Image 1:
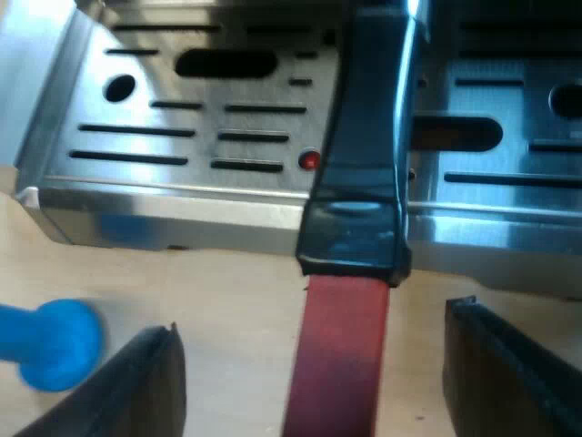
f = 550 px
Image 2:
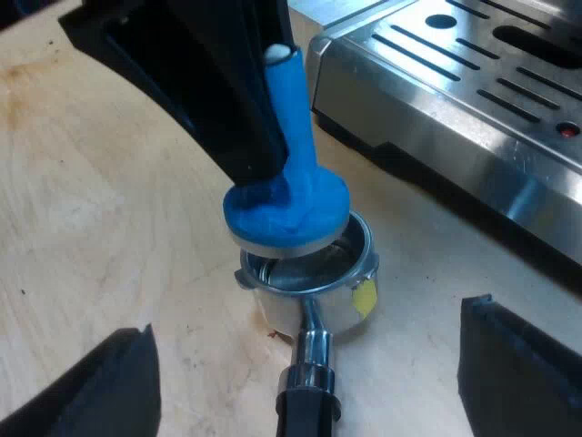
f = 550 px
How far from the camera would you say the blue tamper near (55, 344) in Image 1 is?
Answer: Approx. 28.5 centimetres.
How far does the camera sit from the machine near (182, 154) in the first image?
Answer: Approx. 27.4 centimetres.
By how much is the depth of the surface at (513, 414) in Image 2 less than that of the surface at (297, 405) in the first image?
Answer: 3.4 centimetres.
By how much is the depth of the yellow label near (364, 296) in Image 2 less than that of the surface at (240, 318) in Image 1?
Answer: 6.4 centimetres.
